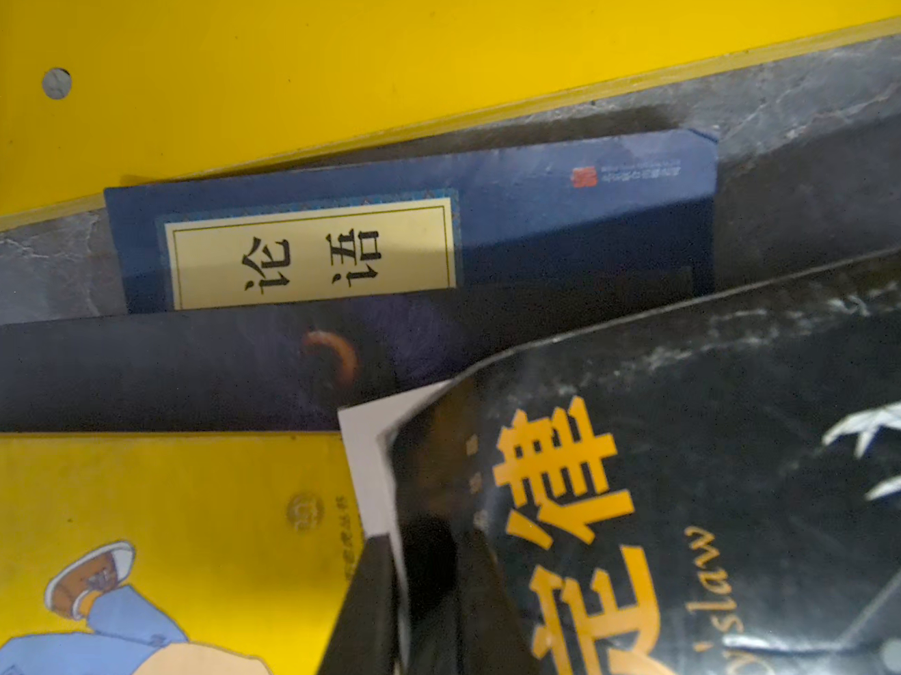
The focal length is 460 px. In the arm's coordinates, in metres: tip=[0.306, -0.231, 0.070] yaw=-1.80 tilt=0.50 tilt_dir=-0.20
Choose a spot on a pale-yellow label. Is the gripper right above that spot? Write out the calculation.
Pale-yellow label: pixel (364, 249)
Where the gripper would land: (413, 562)
Error right in the picture ≈ -0.015 m
Error up in the picture ≈ 0.066 m
Picture right, in the arm's axes = (cos(yaw), sin(yaw)) = (cos(-1.80), sin(-1.80)) = (-0.227, -0.974)
Picture up, in the arm's axes = (-sin(yaw), cos(yaw)) = (0.974, -0.227)
Move = error right * picture right + error up * picture up = -0.015 * (-0.227, -0.974) + 0.066 * (0.974, -0.227) = (0.068, 0.000) m
Target = tip + move = (0.306, -0.231) + (0.068, 0.000) = (0.374, -0.231) m
Distance to move = sqrt(0.068^2 + 0.000^2) = 0.068 m
Lined up (within 0.02 m)? 0.068 >= 0.02, so no
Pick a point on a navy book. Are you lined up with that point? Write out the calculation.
Navy book: pixel (587, 209)
Where the gripper would land: (413, 562)
Error right in the picture ≈ 0.048 m
Error up in the picture ≈ 0.075 m
Picture right, in the arm's axes = (cos(yaw), sin(yaw)) = (cos(-1.80), sin(-1.80)) = (-0.227, -0.974)
Picture up, in the arm's axes = (-sin(yaw), cos(yaw)) = (0.974, -0.227)
Move = error right * picture right + error up * picture up = 0.048 * (-0.227, -0.974) + 0.075 * (0.974, -0.227) = (0.062, -0.064) m
Target = tip + move = (0.306, -0.231) + (0.062, -0.064) = (0.368, -0.295) m
Distance to move = sqrt(0.062^2 + (-0.064)^2) = 0.089 m
Lined up (within 0.02 m)? 0.089 >= 0.02, so no
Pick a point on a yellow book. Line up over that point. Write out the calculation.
Yellow book: pixel (104, 576)
Where the gripper would land: (413, 562)
Error right in the picture ≈ -0.072 m
Error up in the picture ≈ -0.008 m
Picture right, in the arm's axes = (cos(yaw), sin(yaw)) = (cos(-1.80), sin(-1.80)) = (-0.227, -0.974)
Picture up, in the arm's axes = (-sin(yaw), cos(yaw)) = (0.974, -0.227)
Move = error right * picture right + error up * picture up = -0.072 * (-0.227, -0.974) + (-0.008) * (0.974, -0.227) = (0.009, 0.072) m
Target = tip + move = (0.306, -0.231) + (0.009, 0.072) = (0.315, -0.159) m
Distance to move = sqrt(0.009^2 + 0.072^2) = 0.073 m
Already lined up (within 0.02 m)? 0.073 >= 0.02, so no
